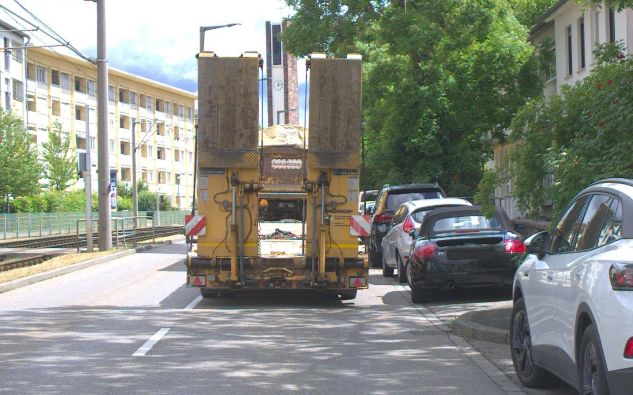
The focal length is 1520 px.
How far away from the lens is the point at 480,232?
22.0 meters

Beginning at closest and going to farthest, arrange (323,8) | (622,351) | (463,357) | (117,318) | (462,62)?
(622,351), (463,357), (117,318), (323,8), (462,62)

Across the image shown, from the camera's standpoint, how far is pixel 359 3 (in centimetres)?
4406

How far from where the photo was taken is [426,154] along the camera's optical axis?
47566mm

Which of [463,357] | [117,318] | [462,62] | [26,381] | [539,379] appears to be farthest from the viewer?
[462,62]

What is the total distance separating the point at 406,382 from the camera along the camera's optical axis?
1258 cm

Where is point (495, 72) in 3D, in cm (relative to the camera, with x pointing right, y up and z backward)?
(549, 381, -4673)

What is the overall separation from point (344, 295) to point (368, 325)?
391 cm

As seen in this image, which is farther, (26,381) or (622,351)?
(26,381)

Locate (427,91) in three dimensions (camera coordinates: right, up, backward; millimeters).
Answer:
(3299, 3125, -45282)

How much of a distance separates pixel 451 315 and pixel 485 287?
212cm

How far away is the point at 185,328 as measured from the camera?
17648 millimetres

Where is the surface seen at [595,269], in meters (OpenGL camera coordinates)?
(1.68, -0.43, -9.16)

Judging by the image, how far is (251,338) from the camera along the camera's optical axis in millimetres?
16465

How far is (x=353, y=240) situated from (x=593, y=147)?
5.20m

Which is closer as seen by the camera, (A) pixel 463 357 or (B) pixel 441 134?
(A) pixel 463 357

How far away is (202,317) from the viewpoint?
62.9ft

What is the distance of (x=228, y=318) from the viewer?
62.8 ft

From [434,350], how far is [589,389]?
213 inches

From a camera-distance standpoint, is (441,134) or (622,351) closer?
(622,351)

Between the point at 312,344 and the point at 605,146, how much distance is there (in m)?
3.66

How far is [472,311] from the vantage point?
65.5 feet

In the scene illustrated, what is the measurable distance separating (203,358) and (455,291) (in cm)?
762
